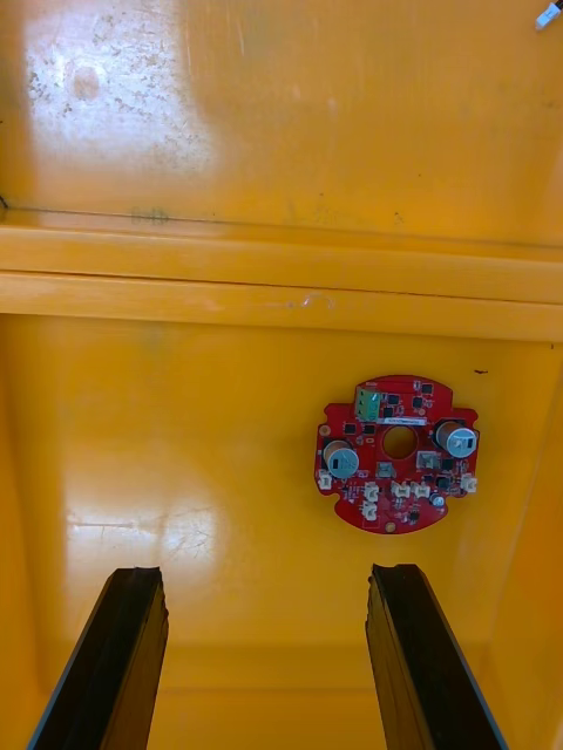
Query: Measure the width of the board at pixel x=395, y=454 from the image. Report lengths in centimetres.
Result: About 9.0 cm, judging by the image.
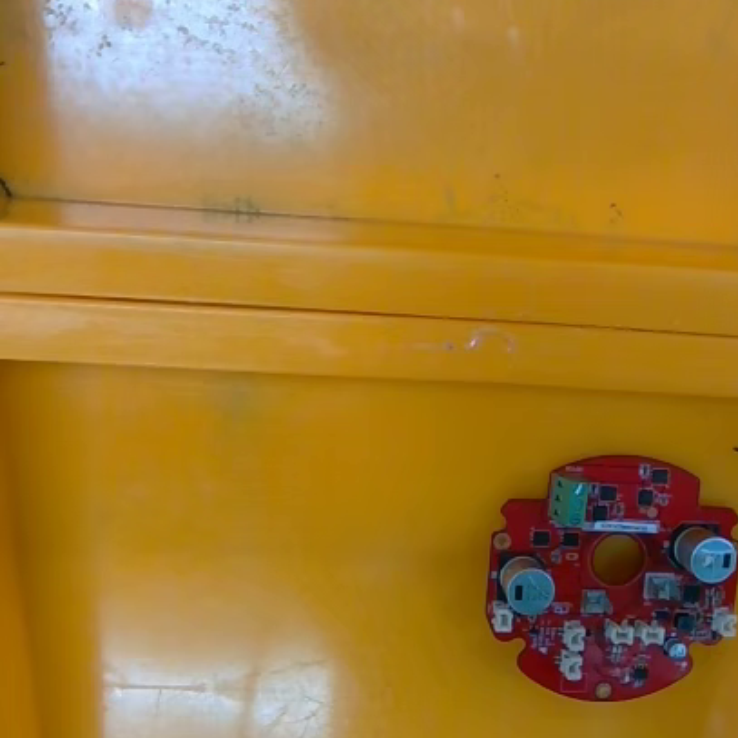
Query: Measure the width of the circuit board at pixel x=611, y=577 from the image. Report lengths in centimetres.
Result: About 9.0 cm, judging by the image.
